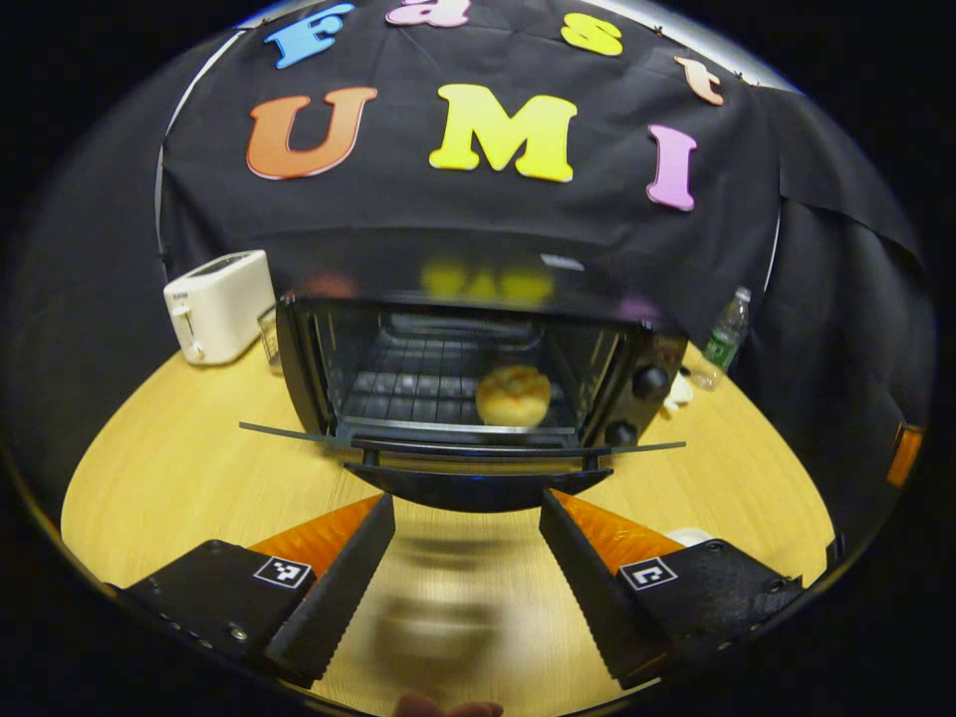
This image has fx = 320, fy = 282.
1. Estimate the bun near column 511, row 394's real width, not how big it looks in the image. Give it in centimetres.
6.4
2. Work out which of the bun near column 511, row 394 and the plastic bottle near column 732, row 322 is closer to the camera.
bun
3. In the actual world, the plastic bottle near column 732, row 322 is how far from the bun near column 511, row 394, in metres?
0.417
